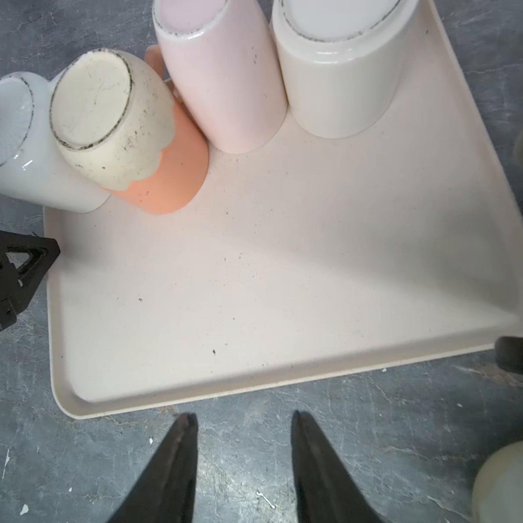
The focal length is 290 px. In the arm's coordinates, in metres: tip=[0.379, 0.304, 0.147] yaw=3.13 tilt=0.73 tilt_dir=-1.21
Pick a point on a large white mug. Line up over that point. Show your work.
Large white mug: at (341, 42)
Going straight down, the gripper lands at: (294, 368)
Error right in the picture ≈ 0.044 m
Error up in the picture ≈ 0.172 m
Picture right, in the arm's axes = (cos(yaw), sin(yaw)) = (cos(3.13), sin(3.13)) = (-1.000, 0.012)
Picture up, in the arm's axes = (-sin(yaw), cos(yaw)) = (-0.012, -1.000)
Move = error right × picture right + error up × picture up = 0.044 × (-1.000, 0.012) + 0.172 × (-0.012, -1.000) = (-0.046, -0.171) m
Goal = tip + move = (0.379, 0.304) + (-0.046, -0.171) = (0.333, 0.133) m
Distance to move = √((-0.046)² + (-0.171)²) = 0.177 m
Lined up before moving (within 0.02 m)? 0.177 ≥ 0.02, so no
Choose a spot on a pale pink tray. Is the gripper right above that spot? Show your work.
Pale pink tray: at (350, 255)
Going straight down, the gripper lands at: (294, 368)
Error right in the picture ≈ 0.044 m
Error up in the picture ≈ 0.078 m
Picture right, in the arm's axes = (cos(yaw), sin(yaw)) = (cos(3.13), sin(3.13)) = (-1.000, 0.012)
Picture up, in the arm's axes = (-sin(yaw), cos(yaw)) = (-0.012, -1.000)
Move = error right × picture right + error up × picture up = 0.044 × (-1.000, 0.012) + 0.078 × (-0.012, -1.000) = (-0.045, -0.077) m
Goal = tip + move = (0.379, 0.304) + (-0.045, -0.077) = (0.334, 0.227) m
Distance to move = √((-0.045)² + (-0.077)²) = 0.089 m
Lined up (within 0.02 m)? 0.089 ≥ 0.02, so no
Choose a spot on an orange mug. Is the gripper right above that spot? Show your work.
Orange mug: at (129, 138)
Going straight down, the gripper lands at: (294, 368)
Error right in the picture ≈ -0.087 m
Error up in the picture ≈ 0.138 m
Picture right, in the arm's axes = (cos(yaw), sin(yaw)) = (cos(3.13), sin(3.13)) = (-1.000, 0.012)
Picture up, in the arm's axes = (-sin(yaw), cos(yaw)) = (-0.012, -1.000)
Move = error right × picture right + error up × picture up = -0.087 × (-1.000, 0.012) + 0.138 × (-0.012, -1.000) = (0.085, -0.139) m
Goal = tip + move = (0.379, 0.304) + (0.085, -0.139) = (0.464, 0.165) m
Distance to move = √(0.085² + (-0.139)²) = 0.163 m
Lined up (within 0.02 m)? 0.163 ≥ 0.02, so no
